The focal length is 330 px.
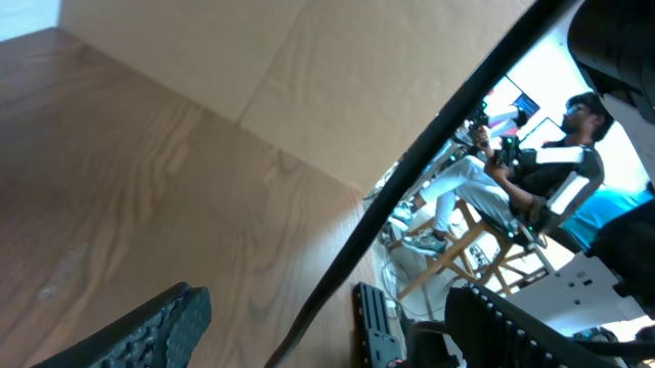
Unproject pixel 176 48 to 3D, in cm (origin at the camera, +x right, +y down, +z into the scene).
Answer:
(-33.8, -29.9, 72.5)

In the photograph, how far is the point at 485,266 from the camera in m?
2.15

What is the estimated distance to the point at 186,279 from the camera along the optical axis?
46.2 centimetres

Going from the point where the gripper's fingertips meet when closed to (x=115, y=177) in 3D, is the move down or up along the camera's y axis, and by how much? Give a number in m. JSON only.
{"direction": "up", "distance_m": 0.045}

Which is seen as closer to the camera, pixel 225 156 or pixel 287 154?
pixel 225 156

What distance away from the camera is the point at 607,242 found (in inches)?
13.53

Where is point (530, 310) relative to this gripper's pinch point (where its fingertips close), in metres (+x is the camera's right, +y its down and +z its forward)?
(0.225, 0.107, 0.274)

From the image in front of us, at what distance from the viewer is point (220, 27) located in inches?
27.72

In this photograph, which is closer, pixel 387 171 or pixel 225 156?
pixel 225 156

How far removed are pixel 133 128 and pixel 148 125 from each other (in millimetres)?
35

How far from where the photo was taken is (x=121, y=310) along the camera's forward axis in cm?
38.6

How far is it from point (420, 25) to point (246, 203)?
530 millimetres

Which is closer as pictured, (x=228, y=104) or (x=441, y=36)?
(x=441, y=36)

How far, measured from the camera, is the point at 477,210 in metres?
2.07

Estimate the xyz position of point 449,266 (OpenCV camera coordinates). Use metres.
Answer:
(0.748, 0.512, 2.079)

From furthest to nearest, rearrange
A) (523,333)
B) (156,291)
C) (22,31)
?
(22,31)
(156,291)
(523,333)

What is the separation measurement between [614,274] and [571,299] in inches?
1.81

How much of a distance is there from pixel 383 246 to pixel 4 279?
2266 millimetres

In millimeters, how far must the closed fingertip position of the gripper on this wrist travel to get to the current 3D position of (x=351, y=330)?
526

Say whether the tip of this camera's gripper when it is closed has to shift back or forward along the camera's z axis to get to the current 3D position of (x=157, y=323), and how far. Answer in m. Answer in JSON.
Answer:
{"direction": "back", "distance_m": 0.019}

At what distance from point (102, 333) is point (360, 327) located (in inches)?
22.27

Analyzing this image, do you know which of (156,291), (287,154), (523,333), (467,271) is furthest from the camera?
(467,271)

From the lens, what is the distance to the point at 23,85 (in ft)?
1.74

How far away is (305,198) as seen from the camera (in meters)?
0.78

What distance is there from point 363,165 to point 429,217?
1580mm

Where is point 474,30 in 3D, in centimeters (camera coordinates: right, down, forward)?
(31.8, -34.1, 72.9)

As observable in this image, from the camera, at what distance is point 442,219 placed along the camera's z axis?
7.126ft
